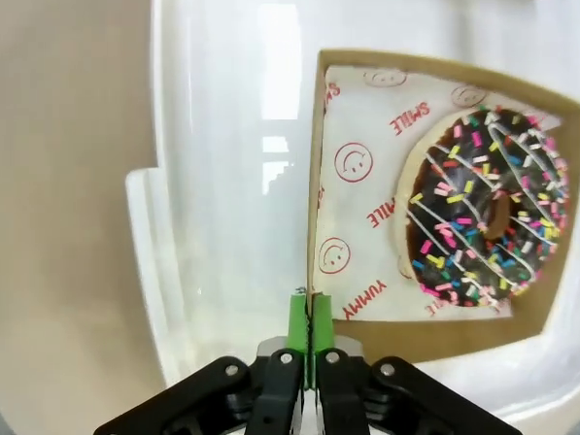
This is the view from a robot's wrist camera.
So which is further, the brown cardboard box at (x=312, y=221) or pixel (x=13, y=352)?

Pixel (x=13, y=352) lies farther out.

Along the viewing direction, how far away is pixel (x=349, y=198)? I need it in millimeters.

159 millimeters from the camera.

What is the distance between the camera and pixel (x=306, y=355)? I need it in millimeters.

Pixel (x=306, y=355) sits about 111 millimeters away.

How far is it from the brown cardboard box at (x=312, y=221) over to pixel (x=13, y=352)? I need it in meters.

It comes to 0.272 meters.

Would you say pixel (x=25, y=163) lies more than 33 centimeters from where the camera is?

nope

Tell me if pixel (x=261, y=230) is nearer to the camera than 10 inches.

yep

